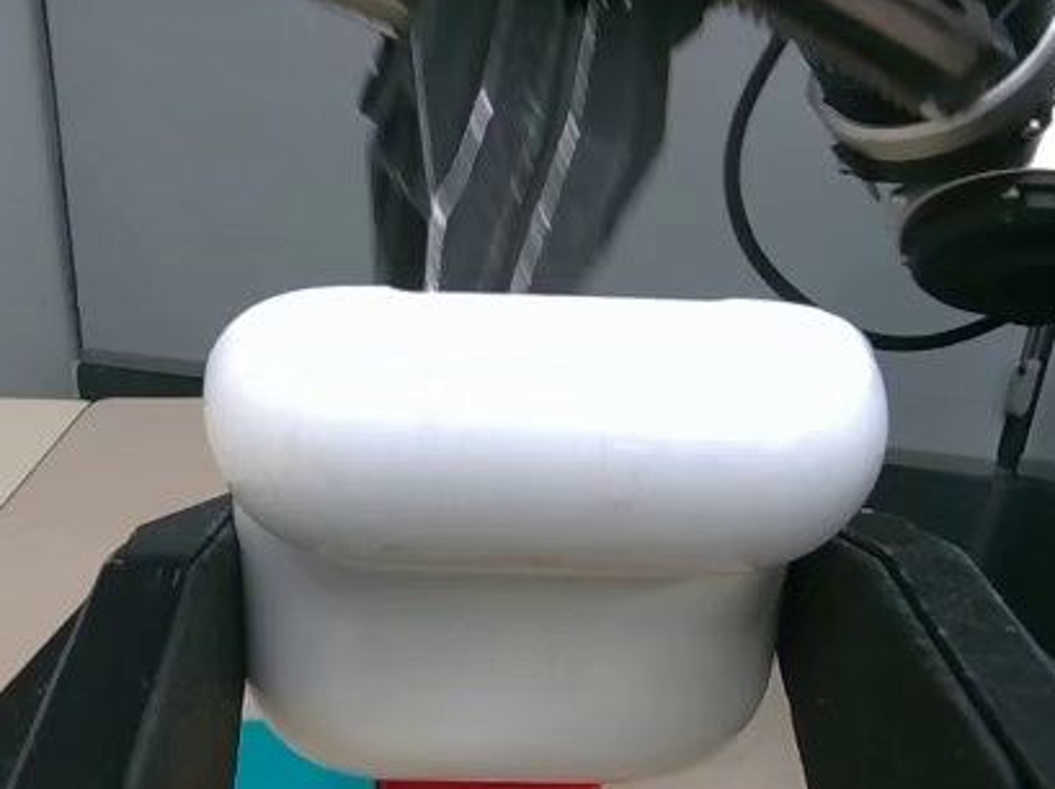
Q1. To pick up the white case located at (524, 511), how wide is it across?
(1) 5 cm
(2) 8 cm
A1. 1

